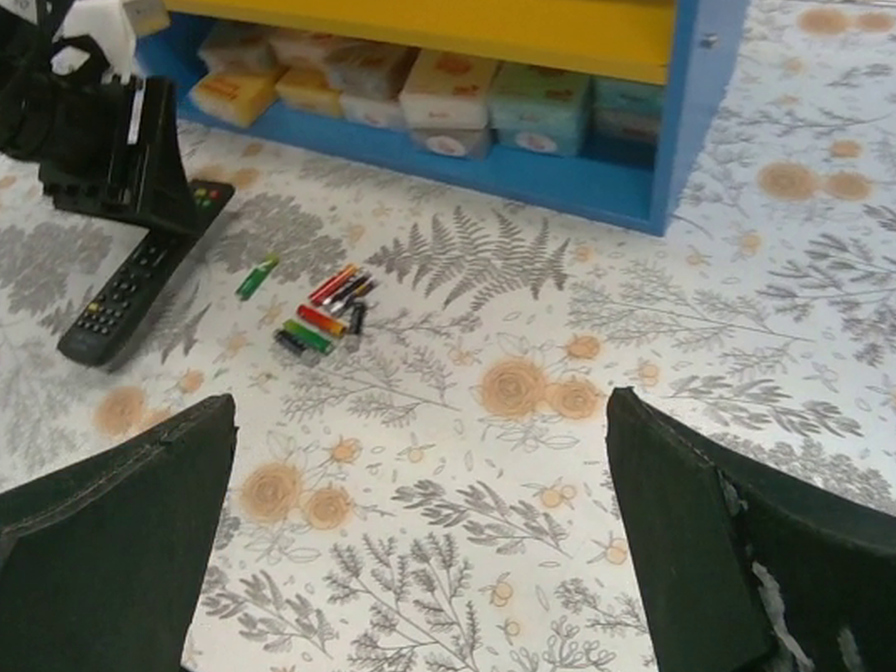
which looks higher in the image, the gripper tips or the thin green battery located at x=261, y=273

The thin green battery located at x=261, y=273 is higher in the image.

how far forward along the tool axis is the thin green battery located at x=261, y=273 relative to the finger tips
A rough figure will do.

29 cm ahead.

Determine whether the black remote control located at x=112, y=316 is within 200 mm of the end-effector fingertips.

No

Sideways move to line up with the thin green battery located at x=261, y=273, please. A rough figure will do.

It's 13 cm left.

